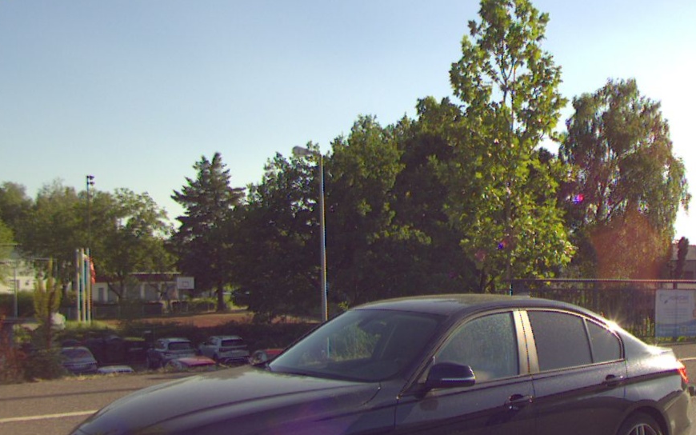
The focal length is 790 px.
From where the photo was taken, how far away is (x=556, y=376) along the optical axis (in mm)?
4852

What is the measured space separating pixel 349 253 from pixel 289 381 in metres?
40.0

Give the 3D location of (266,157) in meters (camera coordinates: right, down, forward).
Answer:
(-4.51, -3.21, 46.43)

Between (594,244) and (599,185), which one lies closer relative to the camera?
(594,244)

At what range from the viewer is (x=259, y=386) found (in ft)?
14.4

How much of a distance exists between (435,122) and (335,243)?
27.3 m

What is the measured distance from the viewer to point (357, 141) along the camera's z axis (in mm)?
42294

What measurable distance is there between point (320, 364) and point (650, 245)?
51152mm

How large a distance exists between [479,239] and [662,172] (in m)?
38.7

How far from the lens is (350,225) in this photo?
4421cm

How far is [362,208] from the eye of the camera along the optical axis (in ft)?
131

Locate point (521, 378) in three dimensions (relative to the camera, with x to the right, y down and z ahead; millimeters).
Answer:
(1050, 932, 4657)

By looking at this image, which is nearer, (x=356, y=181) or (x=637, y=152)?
(x=356, y=181)

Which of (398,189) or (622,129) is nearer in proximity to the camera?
(398,189)

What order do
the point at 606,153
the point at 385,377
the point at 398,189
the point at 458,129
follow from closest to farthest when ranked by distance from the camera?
the point at 385,377
the point at 458,129
the point at 398,189
the point at 606,153

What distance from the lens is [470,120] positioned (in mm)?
15027

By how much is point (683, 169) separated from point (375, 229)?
24312mm

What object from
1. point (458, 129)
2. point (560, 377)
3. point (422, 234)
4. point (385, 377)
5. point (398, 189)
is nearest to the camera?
point (385, 377)

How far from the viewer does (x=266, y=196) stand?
150 feet

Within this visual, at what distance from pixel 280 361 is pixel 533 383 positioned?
1.66 metres

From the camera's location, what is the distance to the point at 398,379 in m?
4.36

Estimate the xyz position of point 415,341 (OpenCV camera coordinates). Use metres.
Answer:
(0.54, 0.94, 6.16)

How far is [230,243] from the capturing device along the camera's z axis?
44.9 metres
